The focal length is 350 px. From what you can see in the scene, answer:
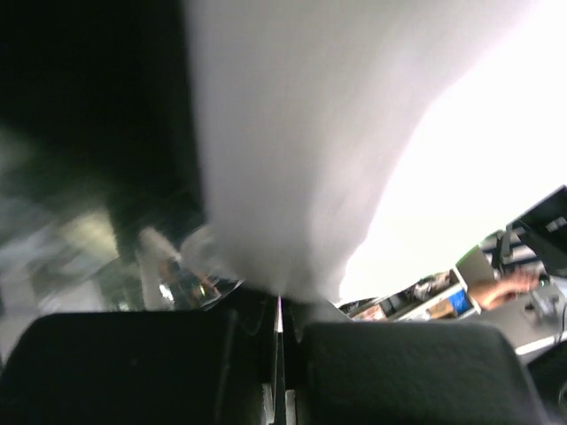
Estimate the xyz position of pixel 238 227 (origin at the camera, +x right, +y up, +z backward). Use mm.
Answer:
(-13, -4, -101)

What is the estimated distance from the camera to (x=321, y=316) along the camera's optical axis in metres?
0.081

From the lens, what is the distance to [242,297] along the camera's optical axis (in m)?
0.093

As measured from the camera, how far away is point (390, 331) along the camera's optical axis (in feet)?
0.113

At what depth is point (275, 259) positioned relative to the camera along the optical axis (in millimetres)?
109

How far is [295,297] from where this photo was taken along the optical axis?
0.310 feet

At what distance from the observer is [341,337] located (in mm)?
34

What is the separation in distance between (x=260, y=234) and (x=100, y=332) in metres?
0.070

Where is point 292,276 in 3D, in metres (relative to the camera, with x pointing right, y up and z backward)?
(0.003, -0.020, -0.111)

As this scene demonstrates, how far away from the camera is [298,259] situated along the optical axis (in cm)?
11.4

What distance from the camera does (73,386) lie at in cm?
3.0

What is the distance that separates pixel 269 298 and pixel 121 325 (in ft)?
0.199

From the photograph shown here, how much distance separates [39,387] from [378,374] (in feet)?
0.099

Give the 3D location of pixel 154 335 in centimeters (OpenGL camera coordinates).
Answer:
(-1.3, -1.2, -3.4)

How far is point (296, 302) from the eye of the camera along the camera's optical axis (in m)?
0.090

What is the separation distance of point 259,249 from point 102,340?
0.241ft
